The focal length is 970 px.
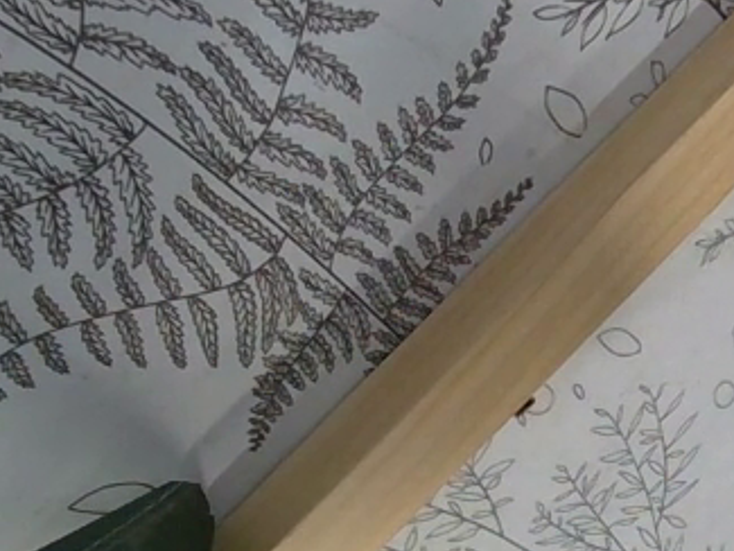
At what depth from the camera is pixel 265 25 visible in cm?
13.7

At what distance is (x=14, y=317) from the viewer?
0.137 metres

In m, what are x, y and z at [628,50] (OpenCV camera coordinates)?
(0.043, -0.036, 0.157)

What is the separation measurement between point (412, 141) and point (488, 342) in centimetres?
3.3

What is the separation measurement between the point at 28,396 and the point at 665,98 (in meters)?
0.108

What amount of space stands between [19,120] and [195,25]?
0.025 metres

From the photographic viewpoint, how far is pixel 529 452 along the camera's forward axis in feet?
0.574

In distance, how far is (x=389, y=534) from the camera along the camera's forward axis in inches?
6.15

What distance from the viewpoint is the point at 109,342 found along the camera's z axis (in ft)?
0.466

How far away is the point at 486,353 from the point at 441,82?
0.042m

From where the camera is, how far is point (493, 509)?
0.579 ft

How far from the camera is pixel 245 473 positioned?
6.13 inches

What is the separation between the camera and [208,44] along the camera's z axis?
0.135 m

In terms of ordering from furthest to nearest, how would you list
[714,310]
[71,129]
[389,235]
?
[714,310] → [389,235] → [71,129]

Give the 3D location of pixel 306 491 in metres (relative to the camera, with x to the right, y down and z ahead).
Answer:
(-0.009, 0.034, 0.153)

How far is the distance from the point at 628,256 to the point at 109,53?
0.083 metres

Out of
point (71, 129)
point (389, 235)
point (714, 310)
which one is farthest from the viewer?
point (714, 310)

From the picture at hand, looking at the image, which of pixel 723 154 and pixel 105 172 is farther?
pixel 723 154

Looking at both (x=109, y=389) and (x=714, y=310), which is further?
(x=714, y=310)

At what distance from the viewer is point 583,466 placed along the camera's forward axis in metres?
0.181

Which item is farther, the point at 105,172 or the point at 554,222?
the point at 554,222

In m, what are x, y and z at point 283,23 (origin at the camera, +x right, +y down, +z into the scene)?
(-0.010, -0.034, 0.137)

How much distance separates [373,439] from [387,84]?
0.176ft
